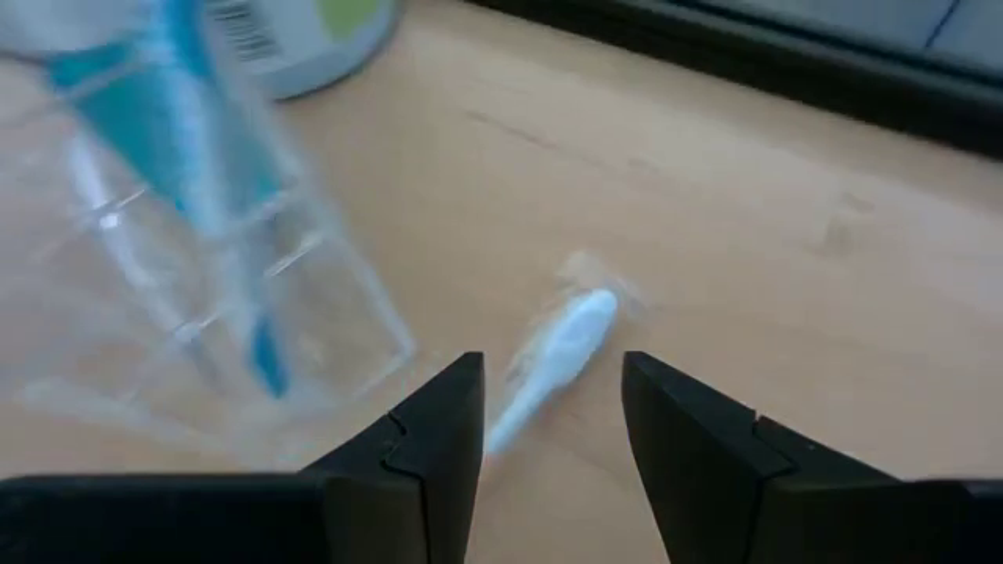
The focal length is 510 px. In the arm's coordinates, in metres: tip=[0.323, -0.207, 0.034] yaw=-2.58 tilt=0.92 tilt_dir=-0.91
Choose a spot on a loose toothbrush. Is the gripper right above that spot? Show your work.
Loose toothbrush: pixel (550, 365)
Spot straight below the gripper: (558, 419)
Offset right in the picture ~ -0.001 m
Offset up in the picture ~ 0.014 m
Picture right, in the arm's axes = (cos(yaw), sin(yaw)) = (cos(-2.58), sin(-2.58)) = (-0.846, -0.533)
Picture up, in the arm's axes = (-sin(yaw), cos(yaw)) = (0.533, -0.846)
Move = offset right * picture right + offset up * picture up = -0.001 * (-0.846, -0.533) + 0.014 * (0.533, -0.846) = (0.008, -0.011) m
Goal = tip + move = (0.323, -0.207) + (0.008, -0.011) = (0.331, -0.218) m
Length of the move = sqrt(0.008**2 + (-0.011)**2) = 0.014 m
Lined up (within 0.02 m)? 0.014 < 0.02, so yes
